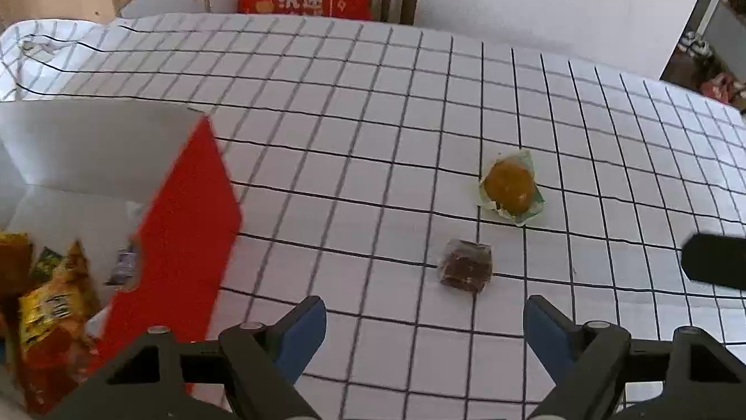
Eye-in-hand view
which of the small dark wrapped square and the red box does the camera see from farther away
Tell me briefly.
The more distant is the small dark wrapped square.

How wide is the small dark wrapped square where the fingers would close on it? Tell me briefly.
Best guess: 36 mm.

